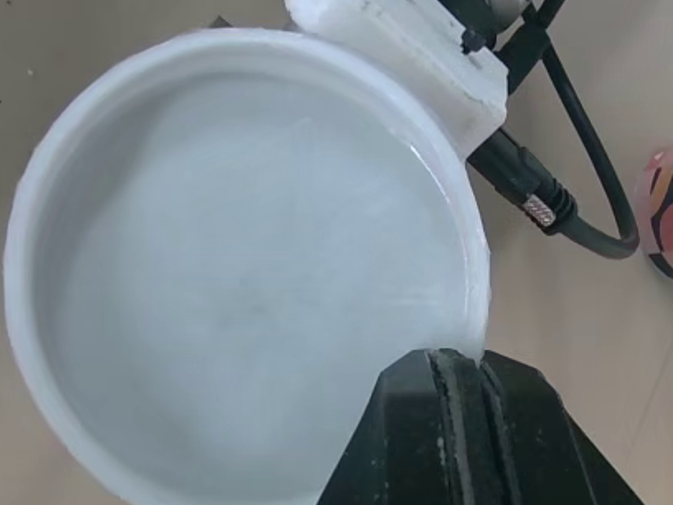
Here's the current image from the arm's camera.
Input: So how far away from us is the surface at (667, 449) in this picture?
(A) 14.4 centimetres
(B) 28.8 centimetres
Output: (B) 28.8 centimetres
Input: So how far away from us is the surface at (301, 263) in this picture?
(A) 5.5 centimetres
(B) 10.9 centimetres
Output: (B) 10.9 centimetres
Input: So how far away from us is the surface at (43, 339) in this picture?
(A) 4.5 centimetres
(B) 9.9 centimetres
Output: (B) 9.9 centimetres
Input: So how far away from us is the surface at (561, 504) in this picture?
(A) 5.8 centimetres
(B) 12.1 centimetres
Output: (A) 5.8 centimetres
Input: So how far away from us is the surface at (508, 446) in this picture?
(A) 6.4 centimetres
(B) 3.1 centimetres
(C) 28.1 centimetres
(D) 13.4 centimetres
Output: (A) 6.4 centimetres
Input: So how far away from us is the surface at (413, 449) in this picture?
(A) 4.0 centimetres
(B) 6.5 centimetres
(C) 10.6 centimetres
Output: (B) 6.5 centimetres
